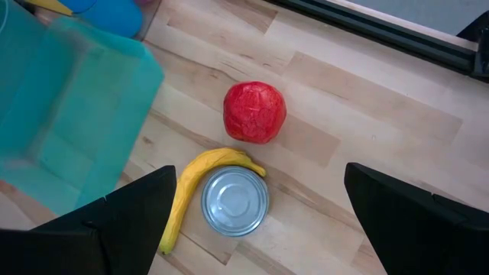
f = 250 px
Splitting the photo into two halves along a vertical line through the gripper, is the banana missing from the right or left part? Answer: Right
Using the usual image convention with the origin at the top-left corner, which has a greater row index: the banana or the red fruit at (255,109)? Answer: The banana
If I slice the image with a vertical cut through the gripper, which piece, right or left, would contain the banana? Answer: Left
